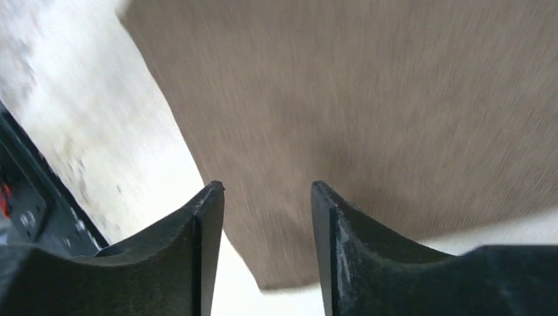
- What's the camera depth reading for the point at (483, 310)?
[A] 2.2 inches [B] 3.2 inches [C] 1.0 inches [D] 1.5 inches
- D
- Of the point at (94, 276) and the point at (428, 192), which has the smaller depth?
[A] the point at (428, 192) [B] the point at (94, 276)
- B
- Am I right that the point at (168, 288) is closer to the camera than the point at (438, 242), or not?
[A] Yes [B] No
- A
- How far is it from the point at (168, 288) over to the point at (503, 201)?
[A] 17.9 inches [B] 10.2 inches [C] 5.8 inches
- C
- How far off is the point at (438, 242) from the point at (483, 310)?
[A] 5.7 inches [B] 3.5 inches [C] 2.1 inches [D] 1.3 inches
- A
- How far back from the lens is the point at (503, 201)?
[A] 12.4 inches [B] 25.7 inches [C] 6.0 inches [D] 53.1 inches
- C
